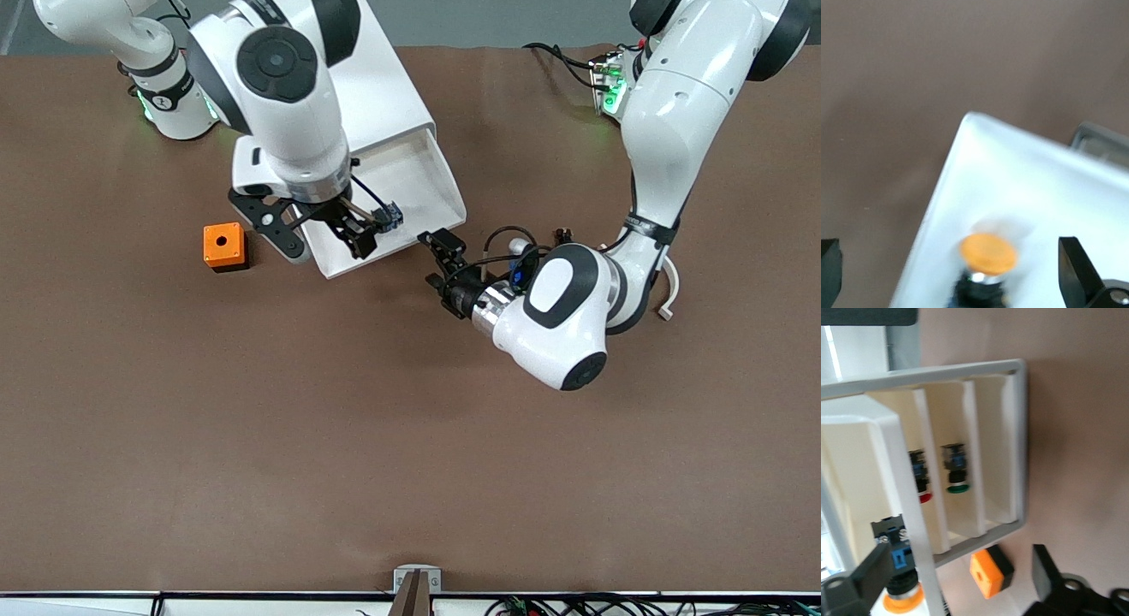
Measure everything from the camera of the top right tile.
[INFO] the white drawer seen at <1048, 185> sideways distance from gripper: Right: 63 mm.
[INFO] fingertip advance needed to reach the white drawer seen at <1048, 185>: 88 mm.
